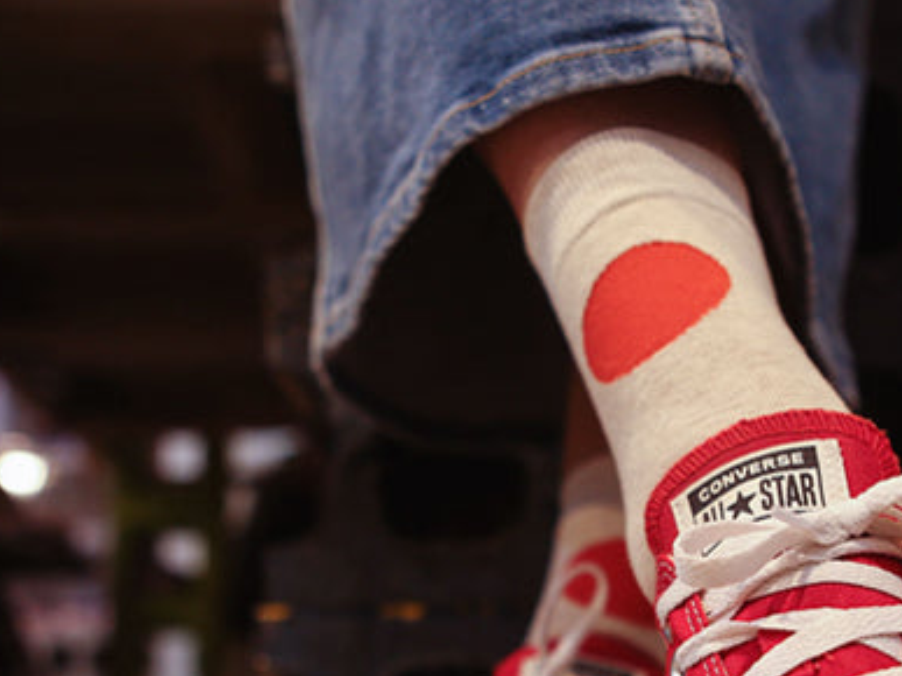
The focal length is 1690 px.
Work out how far the white sock at (663, 301) is from the sock cuff at (625, 185). [cm] A rough figure will do.

4

Length of the straight line joining the spot at pixel (691, 38) and the spot at pixel (572, 639)? [cm] A rough figure will do.

21

Estimate depth: the sock cuff at (625, 185). [cm] A rough figure will do.

52

Which sits in front relative to the camera, the white sock at (663, 301) or the spot at pixel (572, 639)?

white sock at (663, 301)

I need to know: is the spot at pixel (691, 38) over 110 centimeters from the camera?

No

Please give distance of the spot at pixel (595, 609) from the spot at pixel (444, 36). [cm] A rough figure will do.

21

What's the distance to the spot at pixel (595, 609) from the camera position? [cm] A rough figure will do.

62

